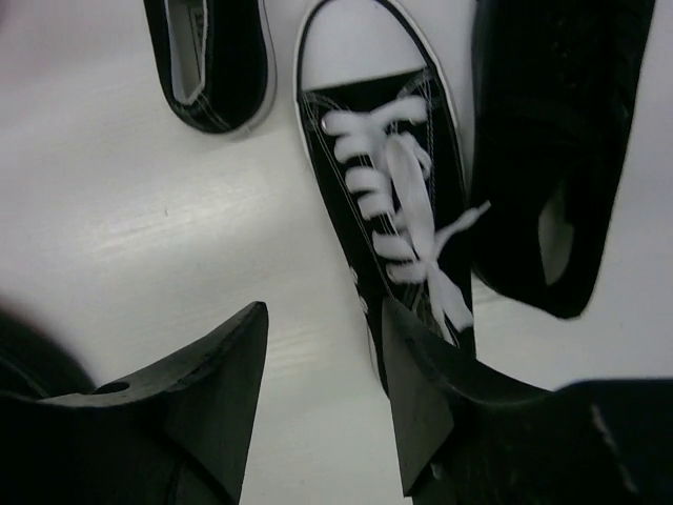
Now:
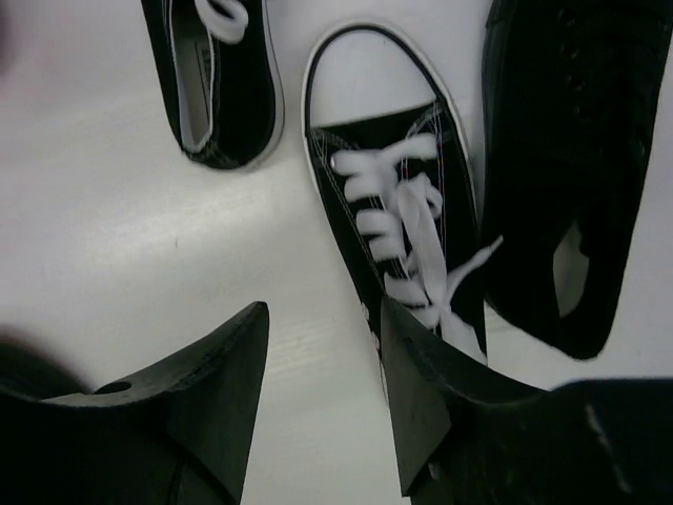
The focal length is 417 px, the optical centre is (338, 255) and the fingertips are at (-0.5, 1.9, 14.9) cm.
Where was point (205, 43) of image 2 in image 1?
[199, 7]
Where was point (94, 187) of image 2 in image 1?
[85, 153]
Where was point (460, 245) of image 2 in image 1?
[448, 210]
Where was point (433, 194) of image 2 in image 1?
[422, 154]
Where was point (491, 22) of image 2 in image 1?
out of view
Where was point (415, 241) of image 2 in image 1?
[404, 198]
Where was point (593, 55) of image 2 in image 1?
[578, 22]
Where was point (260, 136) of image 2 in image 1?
[252, 98]
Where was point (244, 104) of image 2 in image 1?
[237, 64]
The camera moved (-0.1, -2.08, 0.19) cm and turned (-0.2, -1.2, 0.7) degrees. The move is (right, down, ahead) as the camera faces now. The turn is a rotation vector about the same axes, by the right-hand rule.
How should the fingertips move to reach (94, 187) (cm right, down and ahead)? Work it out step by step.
In image 1: (85, 153)
Lens distortion: small
Corrected for the turn = (85, 153) rotated by (0.2, 1.2, -0.7) degrees = (95, 156)
Disparity in y = 156 − 187 = -31 px
Pixels from centre = 156 − 255 = -99 px
Depth = (focal length × move down − pixels from centre × move ahead) / disparity = (417 × (-2.08) − (-99) × 0.19) / (-31) = (-867.36 − (-18.81)) / (-31) = -848.55 / (-31) = 27.4 cm
Right of the camera ≈ -16.3 cm
Down from the camera ≈ -4.5 cm
Offset = (right, down, depth) − fingertips = (-16.3, -4.5, 27.4) − (-0.5, 1.9, 14.9) = (-15.8, -6.4, 12.5) cm
Between the fingers? no
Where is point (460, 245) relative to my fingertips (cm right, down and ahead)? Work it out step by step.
In image 1: (448, 210)
Lens distortion: small
Corrected for the turn = (448, 210) rotated by (0.2, 1.2, -0.7) degrees = (457, 207)
Disparity in y = 207 − 245 = -38 px
Pixels from centre = 207 − 255 = -48 px
Depth = (focal length × move down − pixels from centre × move ahead) / disparity = (417 × (-2.08) − (-48) × 0.19) / (-38) = (-867.36 − (-9.12)) / (-38) = -858.24 / (-38) = 22.6 cm
Right of the camera = (x − centre x) × depth / focal length = (460 − 338) × 22.6 / 417 = 6.6 cm
Down from the camera = (y − centre y) × depth / focal length = (245 − 255) × 22.6 / 417 = -0.5 cm
Offset = (right, down, depth) − fingertips = (6.6, -0.5, 22.6) − (-0.5, 1.9, 14.9) = (7.1, -2.4, 7.7) cm
Between the fingers? no
